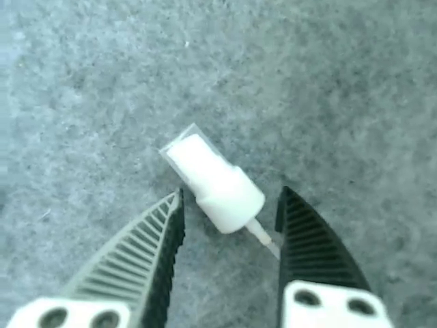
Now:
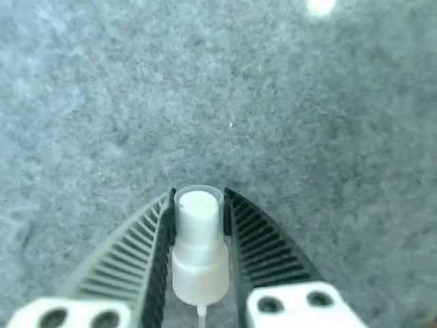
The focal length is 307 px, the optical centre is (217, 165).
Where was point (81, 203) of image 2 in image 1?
[50, 159]
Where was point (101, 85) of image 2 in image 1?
[45, 26]
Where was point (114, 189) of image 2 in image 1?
[81, 138]
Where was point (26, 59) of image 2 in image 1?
out of view
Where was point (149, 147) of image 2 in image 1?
[108, 86]
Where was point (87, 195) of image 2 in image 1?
[53, 149]
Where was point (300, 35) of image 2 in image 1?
out of view
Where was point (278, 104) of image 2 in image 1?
[234, 17]
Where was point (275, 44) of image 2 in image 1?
out of view
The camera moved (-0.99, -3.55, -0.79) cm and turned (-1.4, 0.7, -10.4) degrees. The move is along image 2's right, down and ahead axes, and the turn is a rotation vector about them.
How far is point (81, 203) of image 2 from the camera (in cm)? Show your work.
In image 1: (50, 159)
Lens distortion: small
Corrected for the turn = (50, 159) rotated by (1.4, -0.7, 10.4) degrees = (49, 121)
Shift in y = 121 - 203 = -82 px
Pixels from centre = 121 - 165 = -44 px
Depth = (focal length × move down - pixels from centre × move ahead) / shift = (307 × (-3.55) - (-44) × (-0.79)) / (-82) = (-1089.85 - 34.76) / (-82) = -1124.61 / (-82) = 13.7 cm
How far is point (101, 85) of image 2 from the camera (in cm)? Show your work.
In image 1: (45, 26)
Lens distortion: small
Corrected for the turn = (45, 26) rotated by (1.4, -0.7, 10.4) degrees = (67, -14)
Shift in y = -14 - 85 = -99 px
Pixels from centre = -14 - 165 = -179 px
Depth = (focal length × move down - pixels from centre × move ahead) / shift = (307 × (-3.55) - (-179) × (-0.79)) / (-99) = (-1089.85 - 141.41) / (-99) = -1231.26 / (-99) = 12.4 cm
